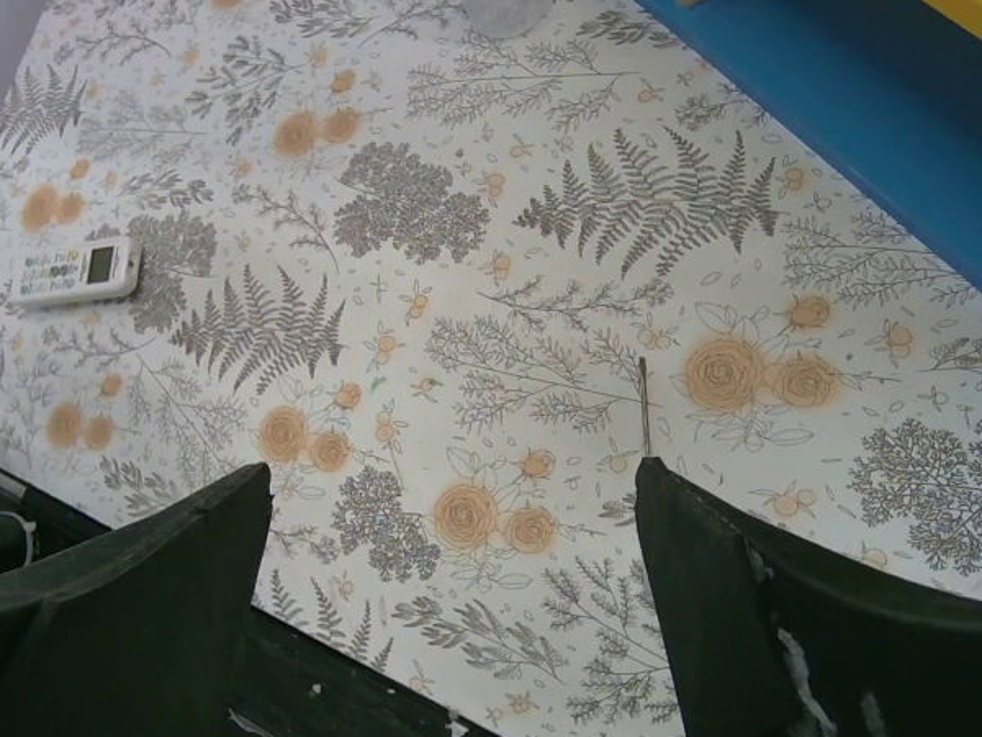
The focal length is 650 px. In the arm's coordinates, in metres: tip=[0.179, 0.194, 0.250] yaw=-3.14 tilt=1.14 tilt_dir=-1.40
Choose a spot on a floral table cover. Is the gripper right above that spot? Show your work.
Floral table cover: pixel (475, 97)
Going straight down, the gripper lands at: (604, 524)
Gap right in the image ≈ -0.074 m
Gap up in the image ≈ 0.295 m
Image right, in the arm's axes = (cos(yaw), sin(yaw)) = (cos(-3.14), sin(-3.14)) = (-1.000, -0.002)
Image up, in the arm's axes = (-sin(yaw), cos(yaw)) = (0.002, -1.000)
Move = gap right × image right + gap up × image up = -0.074 × (-1.000, -0.002) + 0.295 × (0.002, -1.000) = (0.075, -0.295) m
New position = tip + move = (0.179, 0.194) + (0.075, -0.295) = (0.254, -0.101) m
Distance to move = √(0.075² + (-0.295)²) = 0.304 m
Lined up (within 0.02 m)? 0.304 ≥ 0.02, so no
